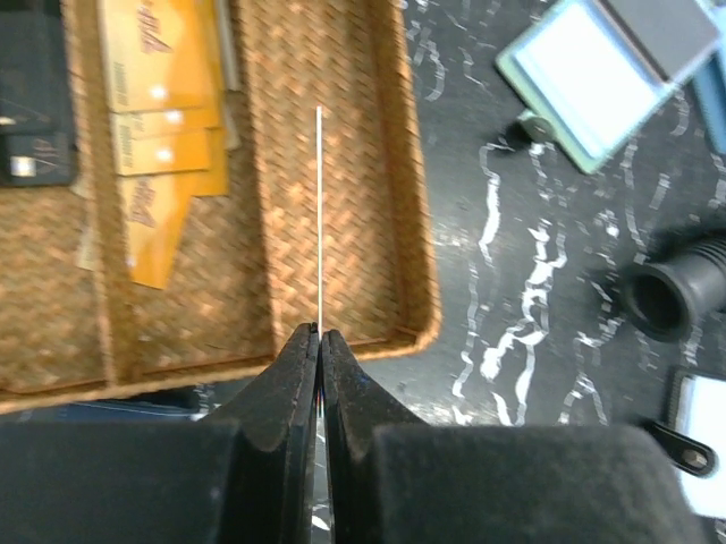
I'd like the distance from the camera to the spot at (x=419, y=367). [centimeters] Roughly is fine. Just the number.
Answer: 33
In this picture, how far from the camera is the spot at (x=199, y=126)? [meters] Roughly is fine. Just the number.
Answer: 0.29
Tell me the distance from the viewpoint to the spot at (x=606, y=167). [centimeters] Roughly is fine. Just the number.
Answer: 36
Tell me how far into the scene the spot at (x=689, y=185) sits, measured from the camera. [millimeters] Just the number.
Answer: 377
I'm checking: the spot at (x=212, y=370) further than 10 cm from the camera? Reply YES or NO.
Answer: YES
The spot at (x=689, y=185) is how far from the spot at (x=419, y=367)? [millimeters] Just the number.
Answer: 244
